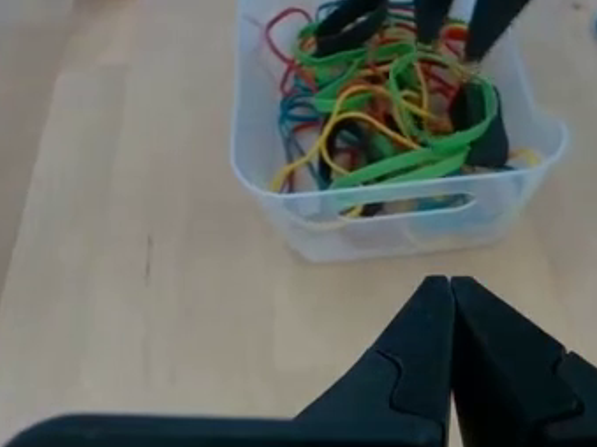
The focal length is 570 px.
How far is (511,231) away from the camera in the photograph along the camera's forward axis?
0.28m

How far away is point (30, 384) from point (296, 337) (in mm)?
126

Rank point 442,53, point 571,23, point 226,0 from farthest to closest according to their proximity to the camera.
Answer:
point 226,0
point 571,23
point 442,53

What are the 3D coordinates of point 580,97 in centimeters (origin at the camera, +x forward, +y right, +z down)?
(31.9, 16.8, -7.6)

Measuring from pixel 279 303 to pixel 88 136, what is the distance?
0.16 meters

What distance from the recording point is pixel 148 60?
38.3 cm

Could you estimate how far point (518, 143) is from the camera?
0.957 ft

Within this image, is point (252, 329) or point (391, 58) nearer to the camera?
point (252, 329)

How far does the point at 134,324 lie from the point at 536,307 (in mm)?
197

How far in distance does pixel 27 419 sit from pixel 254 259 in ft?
0.41

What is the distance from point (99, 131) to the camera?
360 mm

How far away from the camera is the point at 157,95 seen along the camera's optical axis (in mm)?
367

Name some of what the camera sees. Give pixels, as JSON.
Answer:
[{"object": "rubber bands", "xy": [379, 102]}]

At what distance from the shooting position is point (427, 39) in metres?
0.26

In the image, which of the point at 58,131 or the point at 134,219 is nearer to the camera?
the point at 134,219

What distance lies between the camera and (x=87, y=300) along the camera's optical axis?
0.31m

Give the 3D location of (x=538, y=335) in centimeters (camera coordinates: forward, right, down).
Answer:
(7.6, 3.3, 1.6)

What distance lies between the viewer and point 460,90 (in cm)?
29.5
